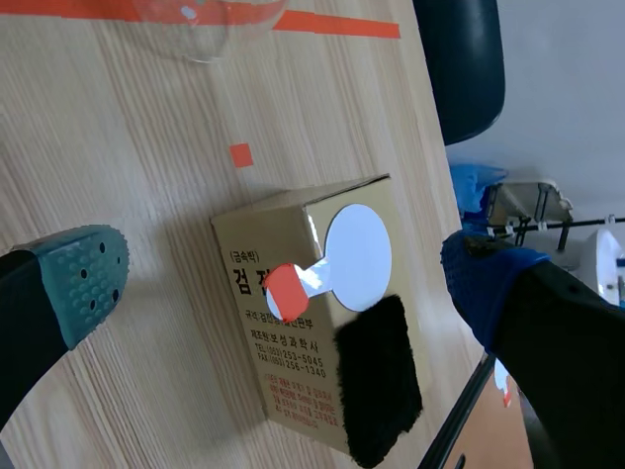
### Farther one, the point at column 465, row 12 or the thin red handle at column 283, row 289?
point at column 465, row 12

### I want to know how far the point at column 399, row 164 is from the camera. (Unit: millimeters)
495

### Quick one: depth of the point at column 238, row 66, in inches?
12.8

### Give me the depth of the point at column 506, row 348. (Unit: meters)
0.089

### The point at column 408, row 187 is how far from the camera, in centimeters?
50.8

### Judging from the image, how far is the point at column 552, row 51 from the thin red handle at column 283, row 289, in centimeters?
137.1

